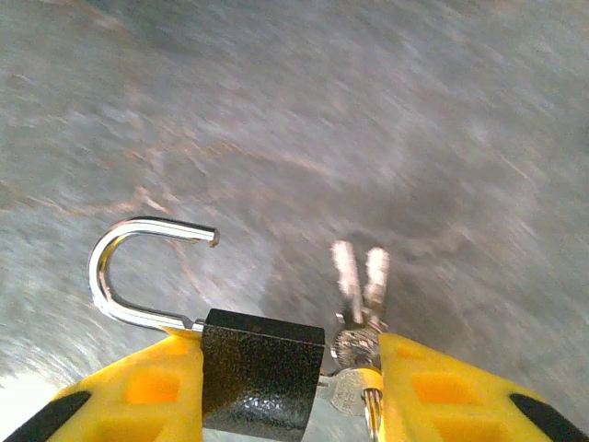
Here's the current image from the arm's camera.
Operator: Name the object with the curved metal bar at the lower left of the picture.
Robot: A padlock
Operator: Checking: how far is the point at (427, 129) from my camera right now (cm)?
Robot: 10.0 centimetres
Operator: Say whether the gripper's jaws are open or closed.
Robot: Open
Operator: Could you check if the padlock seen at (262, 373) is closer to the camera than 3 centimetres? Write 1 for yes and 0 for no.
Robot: 0
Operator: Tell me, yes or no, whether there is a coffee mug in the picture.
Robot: No
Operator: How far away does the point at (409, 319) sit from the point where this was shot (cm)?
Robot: 10.3 centimetres
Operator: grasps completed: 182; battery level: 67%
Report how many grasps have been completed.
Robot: 182 grasps
